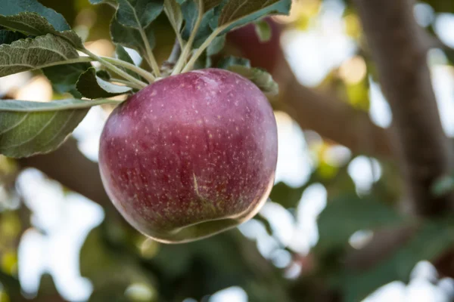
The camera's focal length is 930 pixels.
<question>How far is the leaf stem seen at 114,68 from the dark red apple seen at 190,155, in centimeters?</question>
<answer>5.1</answer>
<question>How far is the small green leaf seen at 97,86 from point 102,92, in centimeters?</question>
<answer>0.6</answer>
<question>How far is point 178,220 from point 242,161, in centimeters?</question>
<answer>4.0</answer>
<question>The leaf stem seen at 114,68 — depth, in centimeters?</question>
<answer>40.9</answer>
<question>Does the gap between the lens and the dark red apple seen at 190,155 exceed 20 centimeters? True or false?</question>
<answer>true</answer>
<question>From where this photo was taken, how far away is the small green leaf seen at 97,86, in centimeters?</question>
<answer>40.3</answer>
